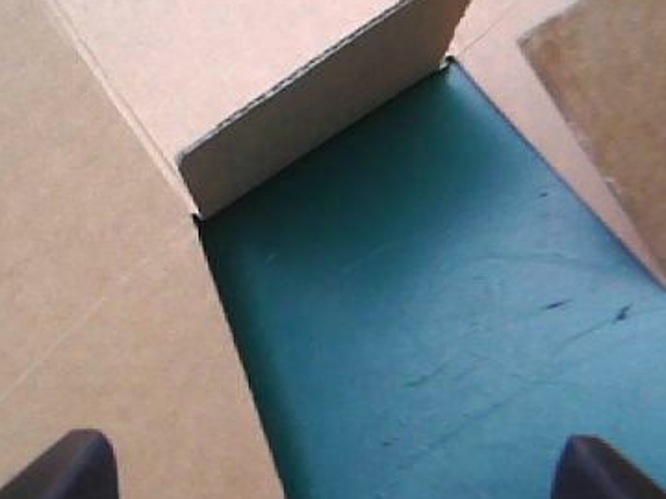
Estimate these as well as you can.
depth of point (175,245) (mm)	311
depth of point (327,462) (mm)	285
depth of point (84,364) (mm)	311
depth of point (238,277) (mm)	310
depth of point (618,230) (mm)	273
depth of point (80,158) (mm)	330
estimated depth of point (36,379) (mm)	315
